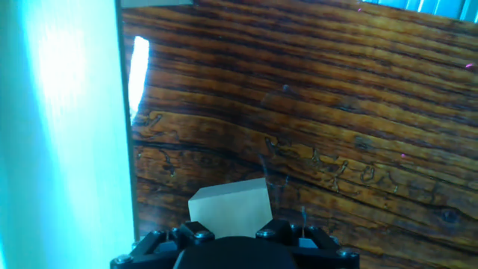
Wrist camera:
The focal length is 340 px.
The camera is 528 mm above the work surface.
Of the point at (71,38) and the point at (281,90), the point at (71,38) is higher.
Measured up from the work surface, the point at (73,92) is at 258 mm.
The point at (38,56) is 258 mm above the work surface.
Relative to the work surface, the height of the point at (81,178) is 253 mm.
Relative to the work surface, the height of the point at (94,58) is 259 mm.
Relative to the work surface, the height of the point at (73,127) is 256 mm.
